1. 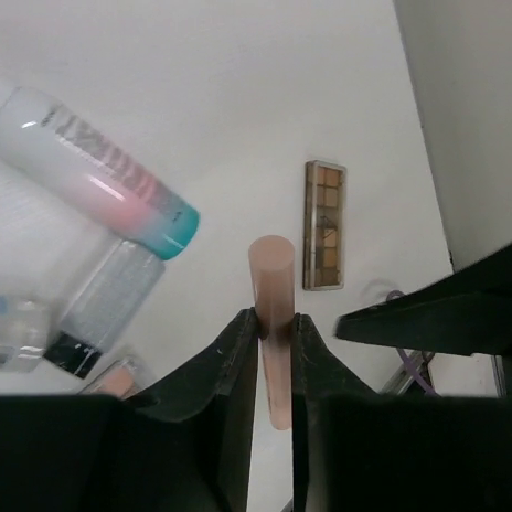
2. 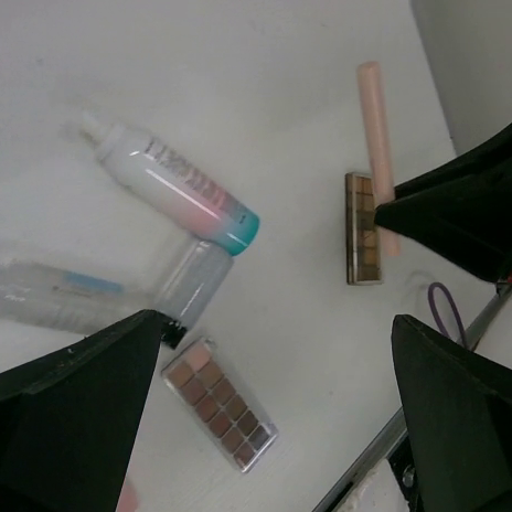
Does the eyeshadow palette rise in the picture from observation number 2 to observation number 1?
yes

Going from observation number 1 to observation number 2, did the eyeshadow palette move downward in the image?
yes

